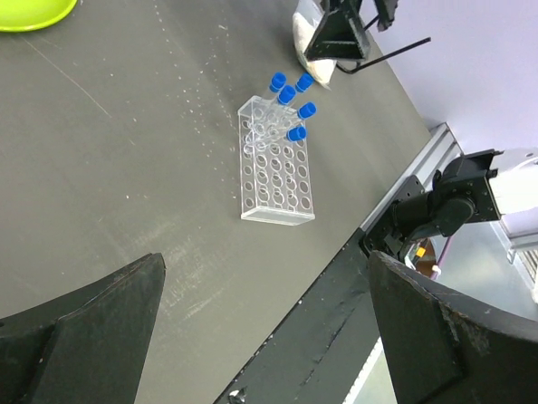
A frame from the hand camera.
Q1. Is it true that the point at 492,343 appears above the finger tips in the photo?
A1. No.

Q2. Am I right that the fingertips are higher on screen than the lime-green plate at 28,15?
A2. No.

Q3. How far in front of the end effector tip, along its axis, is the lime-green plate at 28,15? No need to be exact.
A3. I'd say 24 cm.

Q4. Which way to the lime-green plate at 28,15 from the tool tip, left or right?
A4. Pretty sure it's left.

